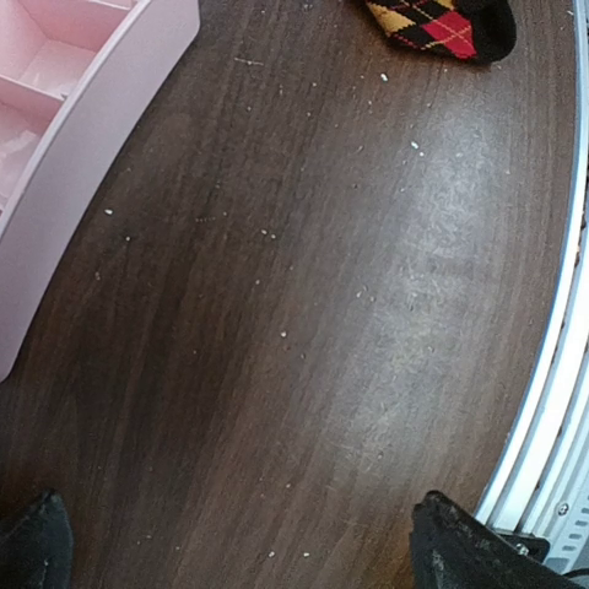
> In the camera's view, which direction should the gripper travel to get farther from the argyle sock near (464, 30), right or left?
left
> Sideways bump of the argyle sock near (464, 30) with the gripper: leading edge is right or left, camera view?
right
